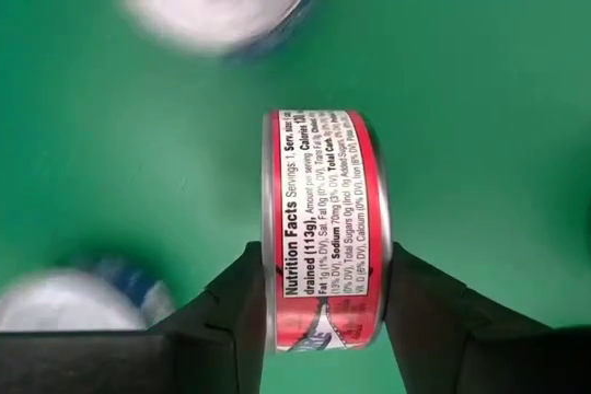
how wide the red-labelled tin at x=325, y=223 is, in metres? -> 0.032 metres
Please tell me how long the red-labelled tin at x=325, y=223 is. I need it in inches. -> 2.7 inches
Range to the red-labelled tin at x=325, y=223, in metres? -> 0.088 metres
